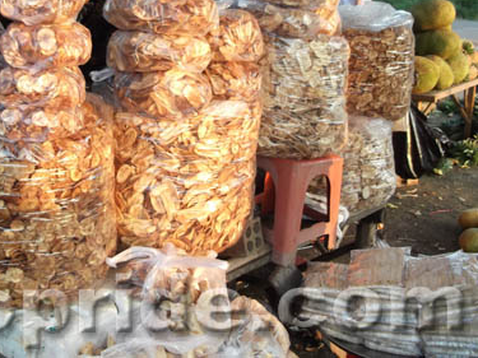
Can you estimate how wide the red plastic stool actually is (feet)? 0.9
How far back from the lens is the red plastic stool (feet)? 9.2
